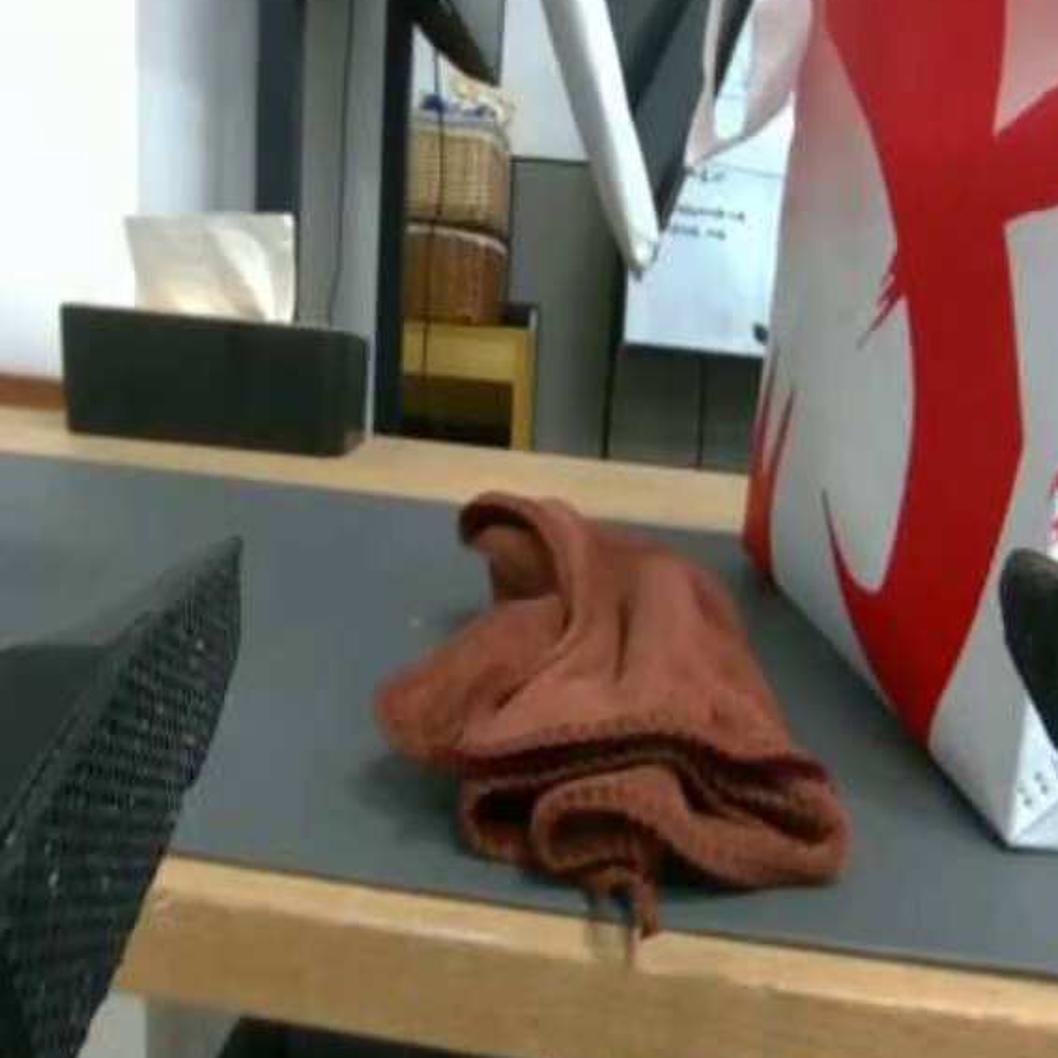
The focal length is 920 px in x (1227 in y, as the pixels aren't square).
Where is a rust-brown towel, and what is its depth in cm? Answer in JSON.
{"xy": [604, 718], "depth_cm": 27.4}
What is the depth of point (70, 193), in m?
0.908
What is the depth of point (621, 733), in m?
0.272
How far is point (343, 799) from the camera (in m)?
0.310
